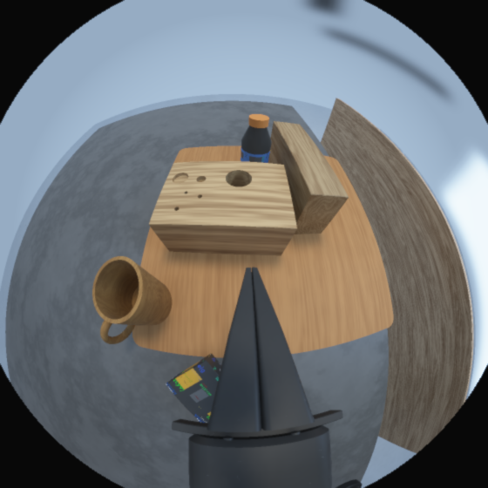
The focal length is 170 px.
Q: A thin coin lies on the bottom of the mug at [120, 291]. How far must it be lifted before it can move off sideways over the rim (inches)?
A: 3.2
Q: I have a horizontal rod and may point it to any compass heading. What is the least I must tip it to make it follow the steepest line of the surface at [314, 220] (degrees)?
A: 90
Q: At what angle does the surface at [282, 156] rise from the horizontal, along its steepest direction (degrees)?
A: 90
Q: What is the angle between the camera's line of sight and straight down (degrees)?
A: 27
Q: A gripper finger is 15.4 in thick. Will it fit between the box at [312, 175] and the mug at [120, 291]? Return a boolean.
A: False
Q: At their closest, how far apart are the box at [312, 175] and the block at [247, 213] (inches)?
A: 0.4
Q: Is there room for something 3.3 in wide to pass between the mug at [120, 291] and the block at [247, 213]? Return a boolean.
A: False
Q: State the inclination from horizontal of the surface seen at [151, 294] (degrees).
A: 89
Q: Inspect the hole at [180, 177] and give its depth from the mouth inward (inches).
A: 0.2
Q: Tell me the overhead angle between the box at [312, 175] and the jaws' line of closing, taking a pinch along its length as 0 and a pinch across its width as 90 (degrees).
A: 86
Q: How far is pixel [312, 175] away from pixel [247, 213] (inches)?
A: 4.2
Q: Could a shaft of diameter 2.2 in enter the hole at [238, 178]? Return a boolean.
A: False
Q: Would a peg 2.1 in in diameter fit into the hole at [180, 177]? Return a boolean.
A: False
